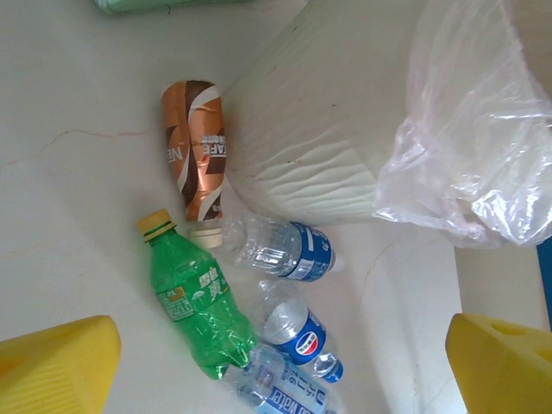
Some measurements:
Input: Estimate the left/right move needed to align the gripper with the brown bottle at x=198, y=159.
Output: 0.077 metres to the left, approximately.
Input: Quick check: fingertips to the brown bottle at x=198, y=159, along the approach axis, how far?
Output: 0.241 metres.
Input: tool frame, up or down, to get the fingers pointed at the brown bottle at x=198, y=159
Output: To aim directly at the brown bottle at x=198, y=159, the end effector must shift, in its own frame, down.
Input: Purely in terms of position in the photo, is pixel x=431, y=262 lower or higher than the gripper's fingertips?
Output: Pixel x=431, y=262 is higher in the photo.
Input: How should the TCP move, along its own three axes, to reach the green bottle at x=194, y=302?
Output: It's 0.073 metres to the left, 0.128 metres down and 0.156 metres forward.
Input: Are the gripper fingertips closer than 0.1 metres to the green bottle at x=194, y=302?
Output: nope
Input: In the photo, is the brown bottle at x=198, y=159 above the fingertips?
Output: Yep.
